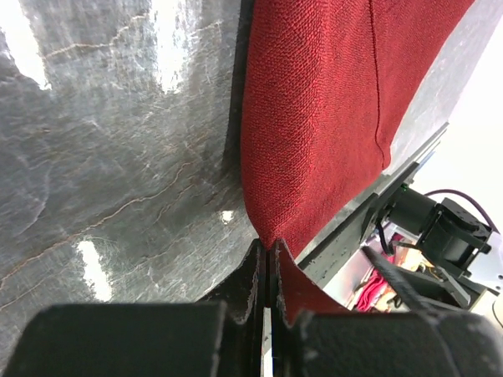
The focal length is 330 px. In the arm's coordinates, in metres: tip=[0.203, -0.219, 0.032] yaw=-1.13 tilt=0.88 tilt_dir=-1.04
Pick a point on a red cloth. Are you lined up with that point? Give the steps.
Red cloth: at (337, 67)
Where the gripper would land, going straight down: (224, 213)
Offset right in the image ≈ 0.080 m
Offset up in the image ≈ 0.047 m
Image right, in the arm's axes = (cos(yaw), sin(yaw)) = (cos(-1.13), sin(-1.13)) = (0.427, -0.904)
Image up, in the arm's axes = (-sin(yaw), cos(yaw)) = (0.904, 0.427)
Move = offset right × image right + offset up × image up = 0.080 × (0.427, -0.904) + 0.047 × (0.904, 0.427) = (0.077, -0.052) m
Goal = tip + move = (0.203, -0.219) + (0.077, -0.052) = (0.280, -0.271) m
Distance to move = √(0.077² + (-0.052)²) = 0.093 m
Lined up (within 0.02 m)? 0.093 ≥ 0.02, so no
